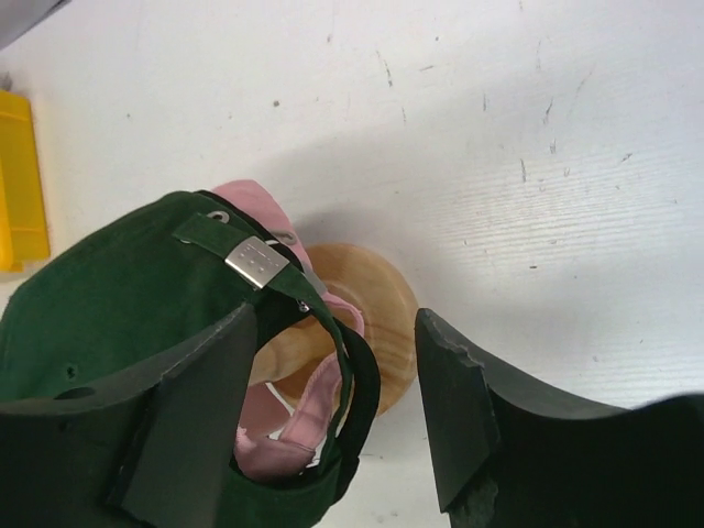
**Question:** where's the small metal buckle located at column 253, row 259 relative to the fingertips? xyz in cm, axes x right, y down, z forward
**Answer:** (-3.5, -2.1, 2.9)

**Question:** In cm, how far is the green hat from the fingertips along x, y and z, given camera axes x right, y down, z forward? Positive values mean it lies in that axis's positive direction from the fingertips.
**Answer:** (-7.3, -1.3, 2.5)

